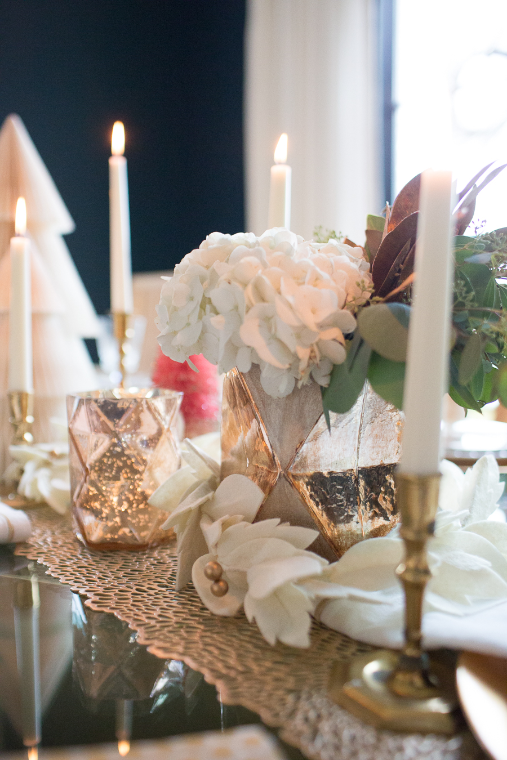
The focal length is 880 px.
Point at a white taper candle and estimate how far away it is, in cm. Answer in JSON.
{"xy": [428, 329], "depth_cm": 47.3}
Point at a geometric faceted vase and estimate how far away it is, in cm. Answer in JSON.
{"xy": [315, 459], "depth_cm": 62.6}
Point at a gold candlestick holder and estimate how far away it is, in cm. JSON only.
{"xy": [411, 669], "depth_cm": 49.4}
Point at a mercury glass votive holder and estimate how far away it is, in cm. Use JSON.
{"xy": [121, 464], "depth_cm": 74.0}
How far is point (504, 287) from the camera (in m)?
0.630
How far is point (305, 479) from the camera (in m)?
0.629
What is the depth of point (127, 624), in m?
0.598
